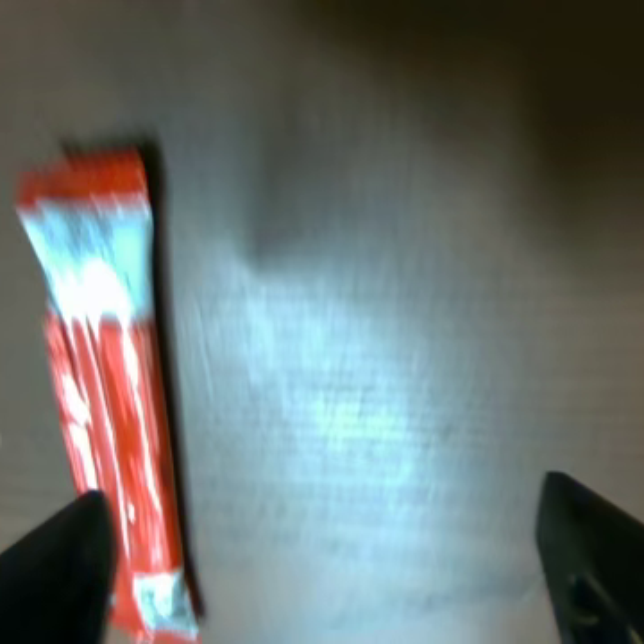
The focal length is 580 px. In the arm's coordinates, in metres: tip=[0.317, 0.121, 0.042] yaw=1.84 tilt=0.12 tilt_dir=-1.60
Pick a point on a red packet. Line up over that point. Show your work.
Red packet: at (84, 199)
Going straight down, the gripper lands at: (337, 378)
Gap right in the image: about -0.057 m
Gap up in the image: about 0.044 m
Image right, in the arm's axes = (cos(yaw), sin(yaw)) = (cos(1.84), sin(1.84)) = (-0.266, 0.964)
Image up, in the arm's axes = (-sin(yaw), cos(yaw)) = (-0.964, -0.266)
Move = gap right * image right + gap up * image up = -0.057 * (-0.266, 0.964) + 0.044 * (-0.964, -0.266) = (-0.027, -0.067) m
Goal = tip + move = (0.317, 0.121) + (-0.027, -0.067) = (0.290, 0.054) m
Length of the move = sqrt((-0.027)^2 + (-0.067)^2) = 0.072 m
Lined up before moving (within 0.02 m)? 0.072 >= 0.02, so no
